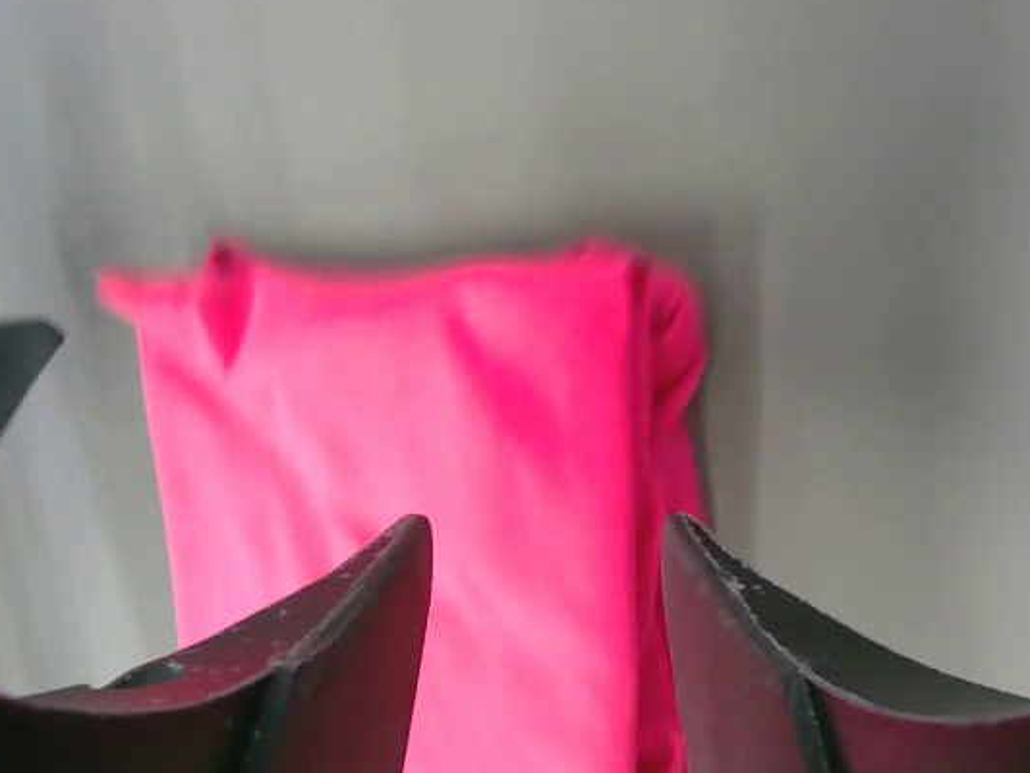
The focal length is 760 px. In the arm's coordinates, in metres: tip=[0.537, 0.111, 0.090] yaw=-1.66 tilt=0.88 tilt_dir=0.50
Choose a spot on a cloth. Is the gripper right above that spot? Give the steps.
Cloth: at (501, 397)
Going straight down, the gripper lands at: (640, 487)
Offset right in the picture ≈ -0.037 m
Offset up in the picture ≈ 0.020 m
Picture right, in the arm's axes = (cos(yaw), sin(yaw)) = (cos(-1.66), sin(-1.66)) = (-0.089, -0.996)
Picture up, in the arm's axes = (-sin(yaw), cos(yaw)) = (0.996, -0.089)
Move = offset right × picture right + offset up × picture up = -0.037 × (-0.089, -0.996) + 0.020 × (0.996, -0.089) = (0.023, 0.035) m
Goal = tip + move = (0.537, 0.111) + (0.023, 0.035) = (0.560, 0.146) m
Length of the move = √(0.023² + 0.035²) = 0.042 m
Lined up (within 0.02 m)? 0.042 ≥ 0.02, so no
